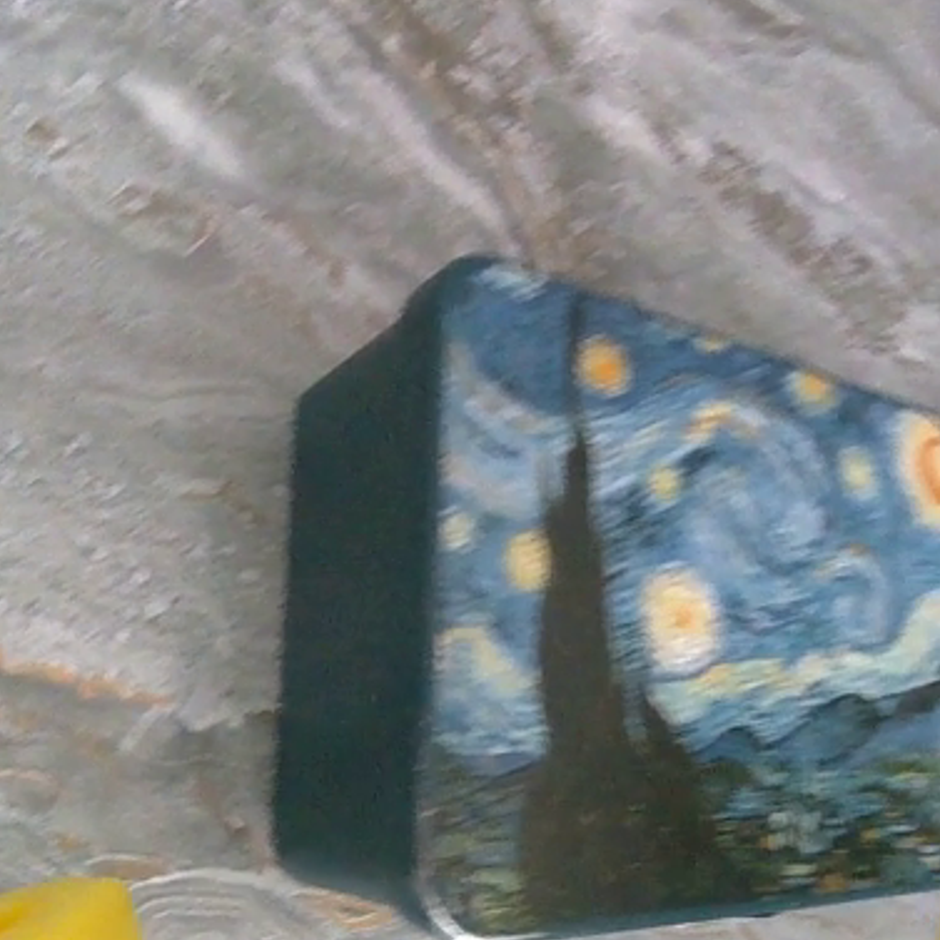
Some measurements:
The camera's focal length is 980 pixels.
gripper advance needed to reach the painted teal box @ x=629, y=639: 0.10 metres
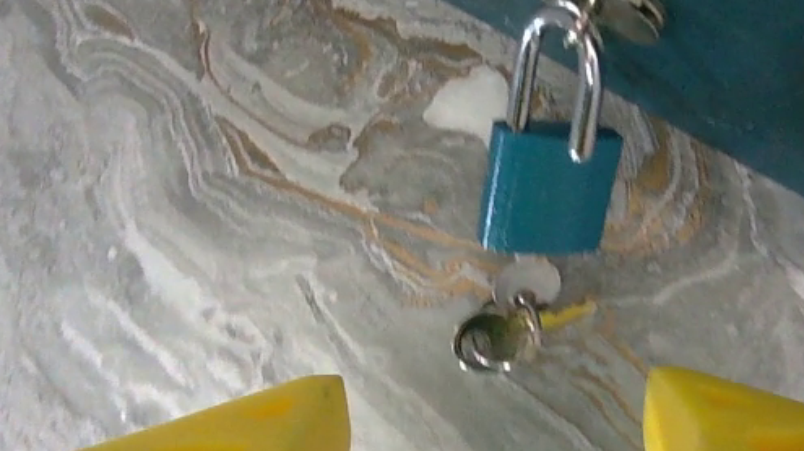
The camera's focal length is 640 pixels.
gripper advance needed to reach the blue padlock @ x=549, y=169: 0.03 metres
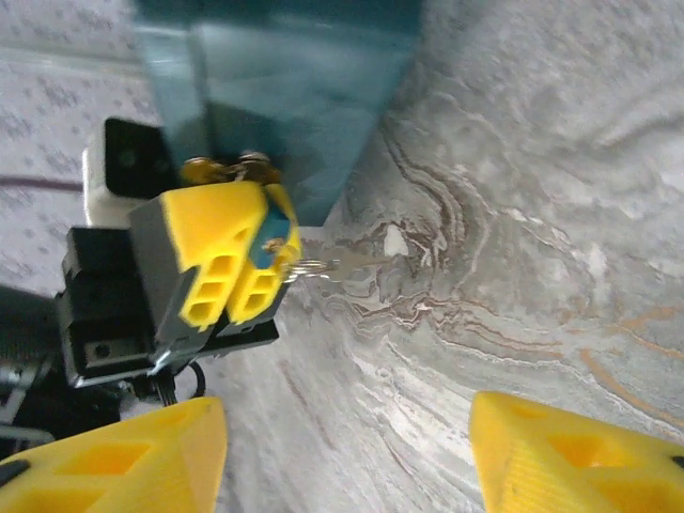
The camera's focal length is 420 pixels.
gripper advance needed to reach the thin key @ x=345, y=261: 0.17 metres
